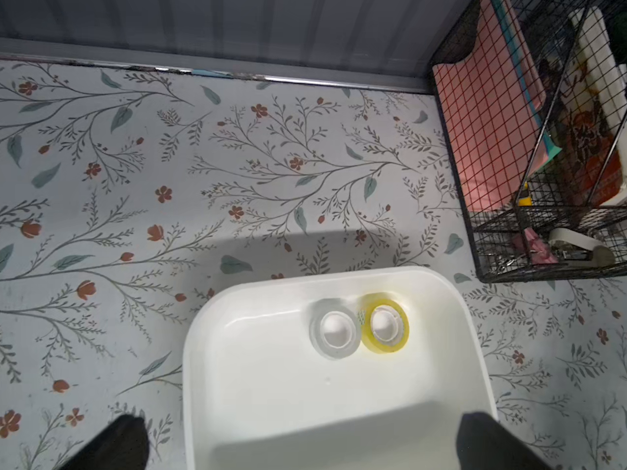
Q1. what's the forward distance to the yellow roll from the fingertips along the gripper's pointing direction
A1. 8 inches.

Q2. distance left right from fingers to the yellow roll?
A2. Right by 3 inches.

